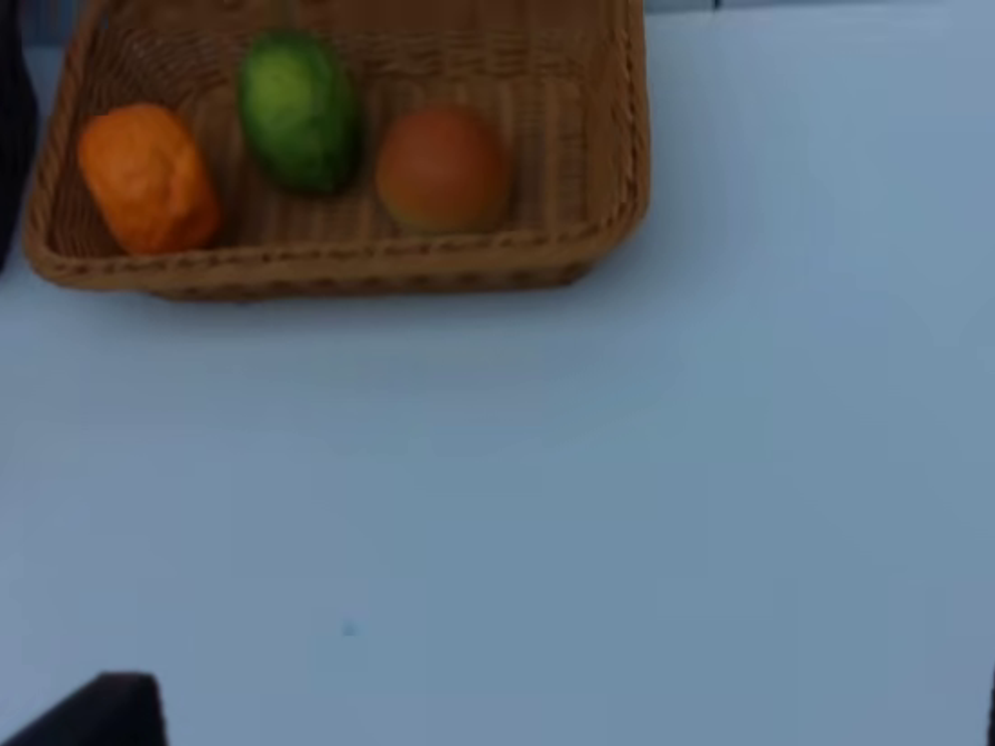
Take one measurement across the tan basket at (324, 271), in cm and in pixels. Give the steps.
Actual size ≈ 29.6 cm
Opposite edges: (42, 149), (649, 149)
Size in pixels = 649 - 42 = 607 px
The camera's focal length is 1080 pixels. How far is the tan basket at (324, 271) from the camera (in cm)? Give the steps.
Distance from the camera = focal length · actual size / size in pixels = 1080 · 29.6 / 607 = 52.7 cm
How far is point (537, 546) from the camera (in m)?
0.490
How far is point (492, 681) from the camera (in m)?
0.463
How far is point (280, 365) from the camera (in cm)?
54.8
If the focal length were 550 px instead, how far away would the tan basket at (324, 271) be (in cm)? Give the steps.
Distance from the camera = focal length · actual size / size in pixels = 550 · 29.6 / 607 = 26.8 cm
